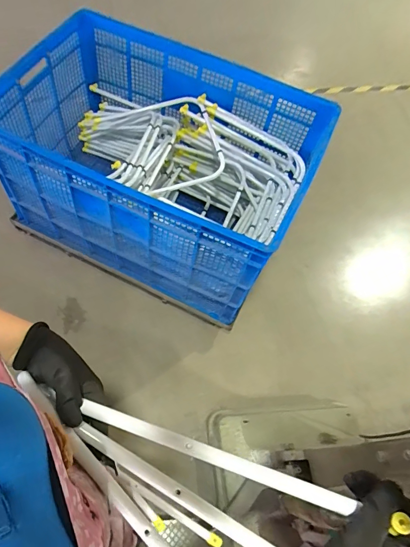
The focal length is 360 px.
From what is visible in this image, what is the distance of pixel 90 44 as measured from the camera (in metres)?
1.475

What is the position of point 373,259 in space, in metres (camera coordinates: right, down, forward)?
(0.846, -0.061, 1.944)

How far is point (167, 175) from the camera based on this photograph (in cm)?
158.4

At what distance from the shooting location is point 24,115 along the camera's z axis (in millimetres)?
1350

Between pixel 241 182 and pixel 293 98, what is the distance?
12.69 inches

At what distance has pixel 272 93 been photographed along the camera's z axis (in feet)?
4.452

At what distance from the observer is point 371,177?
7.314 ft

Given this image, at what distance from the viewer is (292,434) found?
127.5 centimetres

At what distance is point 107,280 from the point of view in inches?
62.76

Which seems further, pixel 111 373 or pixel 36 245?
pixel 36 245

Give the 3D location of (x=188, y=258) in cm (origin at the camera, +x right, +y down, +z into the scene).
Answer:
(-5.9, -4.4, 120.8)

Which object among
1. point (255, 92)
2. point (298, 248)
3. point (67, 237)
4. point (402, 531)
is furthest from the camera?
point (298, 248)

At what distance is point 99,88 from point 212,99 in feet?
1.833

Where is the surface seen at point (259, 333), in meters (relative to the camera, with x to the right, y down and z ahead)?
(0.219, 0.256, 1.509)

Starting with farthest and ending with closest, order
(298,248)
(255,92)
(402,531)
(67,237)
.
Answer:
(298,248) → (67,237) → (255,92) → (402,531)

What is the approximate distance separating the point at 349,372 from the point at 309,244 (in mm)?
649

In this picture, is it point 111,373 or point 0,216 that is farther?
point 0,216

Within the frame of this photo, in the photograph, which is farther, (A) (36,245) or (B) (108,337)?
(A) (36,245)

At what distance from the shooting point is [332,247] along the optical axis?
192.7cm

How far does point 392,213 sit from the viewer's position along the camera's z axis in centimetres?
218.3

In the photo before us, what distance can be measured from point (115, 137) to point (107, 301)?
2.488ft

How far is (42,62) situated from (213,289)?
103.3cm

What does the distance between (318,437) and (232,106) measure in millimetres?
1261
